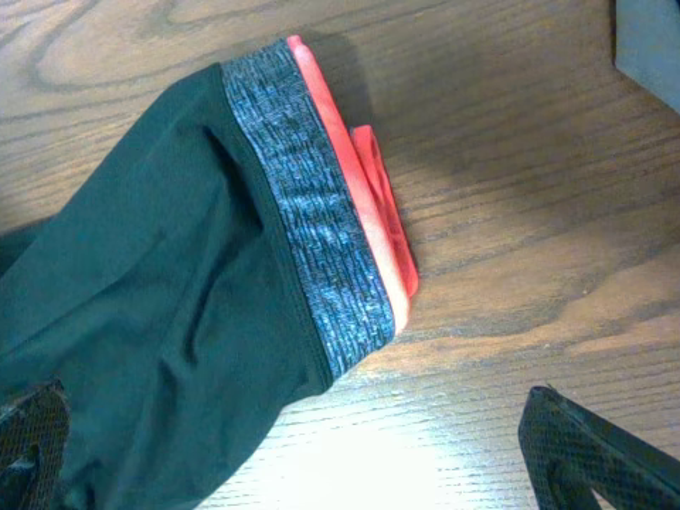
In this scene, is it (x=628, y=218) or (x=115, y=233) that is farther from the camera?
(x=115, y=233)

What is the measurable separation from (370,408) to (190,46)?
0.244 metres

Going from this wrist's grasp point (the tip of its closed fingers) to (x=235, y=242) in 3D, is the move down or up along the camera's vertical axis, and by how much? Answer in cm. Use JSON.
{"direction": "up", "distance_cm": 4.1}

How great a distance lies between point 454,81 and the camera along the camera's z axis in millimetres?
249

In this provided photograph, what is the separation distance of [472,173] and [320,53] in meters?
0.112

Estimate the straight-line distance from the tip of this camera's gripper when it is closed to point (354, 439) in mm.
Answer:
158

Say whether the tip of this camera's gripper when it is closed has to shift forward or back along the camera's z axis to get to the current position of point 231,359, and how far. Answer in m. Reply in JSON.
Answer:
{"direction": "forward", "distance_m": 0.149}

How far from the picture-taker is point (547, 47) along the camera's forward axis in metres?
0.242

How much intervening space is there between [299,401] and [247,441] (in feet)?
0.115

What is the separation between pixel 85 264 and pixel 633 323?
0.288m

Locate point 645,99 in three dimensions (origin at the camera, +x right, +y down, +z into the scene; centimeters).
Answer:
(14.4, -7.3, 23.1)

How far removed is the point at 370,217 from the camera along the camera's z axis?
0.212 metres

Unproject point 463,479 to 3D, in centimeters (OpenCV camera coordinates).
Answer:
(5.9, 10.8, 22.8)

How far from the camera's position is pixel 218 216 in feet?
0.798

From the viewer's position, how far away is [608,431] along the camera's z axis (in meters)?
0.078

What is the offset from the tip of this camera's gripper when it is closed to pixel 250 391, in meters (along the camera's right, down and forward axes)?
(-0.039, 0.038, 0.147)

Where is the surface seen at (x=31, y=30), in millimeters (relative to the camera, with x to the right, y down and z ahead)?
(-226, -165, 313)

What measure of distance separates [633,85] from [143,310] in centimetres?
28.0

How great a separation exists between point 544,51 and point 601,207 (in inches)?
3.30

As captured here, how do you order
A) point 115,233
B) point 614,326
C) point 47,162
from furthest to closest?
point 47,162
point 115,233
point 614,326

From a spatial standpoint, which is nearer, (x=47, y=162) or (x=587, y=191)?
(x=587, y=191)

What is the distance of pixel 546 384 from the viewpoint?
8.87 inches

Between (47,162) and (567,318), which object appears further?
(47,162)

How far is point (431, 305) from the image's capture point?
0.239 metres

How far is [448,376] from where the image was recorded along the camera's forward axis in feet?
0.768

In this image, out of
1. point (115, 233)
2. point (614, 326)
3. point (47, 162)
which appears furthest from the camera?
point (47, 162)

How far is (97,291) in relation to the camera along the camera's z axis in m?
0.260
